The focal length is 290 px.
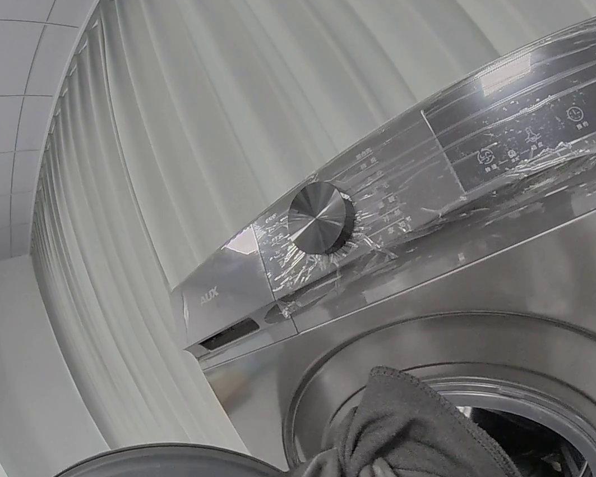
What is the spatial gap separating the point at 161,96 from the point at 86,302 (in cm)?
163.3

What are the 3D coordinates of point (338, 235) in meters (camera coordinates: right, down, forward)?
(0.031, -0.003, 0.222)

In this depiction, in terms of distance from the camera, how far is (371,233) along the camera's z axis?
0.218m

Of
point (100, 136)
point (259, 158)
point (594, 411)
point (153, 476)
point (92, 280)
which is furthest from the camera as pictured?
point (92, 280)

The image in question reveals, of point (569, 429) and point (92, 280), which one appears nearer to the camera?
point (569, 429)

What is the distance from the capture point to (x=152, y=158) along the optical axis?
1.096m

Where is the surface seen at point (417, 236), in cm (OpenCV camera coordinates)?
(8.5, -0.3, 19.9)

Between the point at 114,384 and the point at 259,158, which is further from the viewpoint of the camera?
the point at 114,384

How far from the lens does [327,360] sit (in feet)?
0.879

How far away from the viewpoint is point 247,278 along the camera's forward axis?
0.303 metres

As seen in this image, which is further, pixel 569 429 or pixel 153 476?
pixel 153 476

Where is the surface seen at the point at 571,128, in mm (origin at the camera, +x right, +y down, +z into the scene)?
(166, -80, 135)

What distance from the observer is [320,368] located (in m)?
0.275

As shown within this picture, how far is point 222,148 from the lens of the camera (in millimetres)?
931

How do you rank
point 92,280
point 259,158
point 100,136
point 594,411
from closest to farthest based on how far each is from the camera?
1. point 594,411
2. point 259,158
3. point 100,136
4. point 92,280

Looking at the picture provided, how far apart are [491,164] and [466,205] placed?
0.106 feet

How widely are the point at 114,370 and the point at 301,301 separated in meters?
2.149

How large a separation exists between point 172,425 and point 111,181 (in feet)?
4.271

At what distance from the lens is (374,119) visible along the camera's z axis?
704mm

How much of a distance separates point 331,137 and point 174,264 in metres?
0.734

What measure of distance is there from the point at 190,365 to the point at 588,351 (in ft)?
4.290

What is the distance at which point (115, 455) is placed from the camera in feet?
0.777

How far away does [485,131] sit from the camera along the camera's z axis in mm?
171
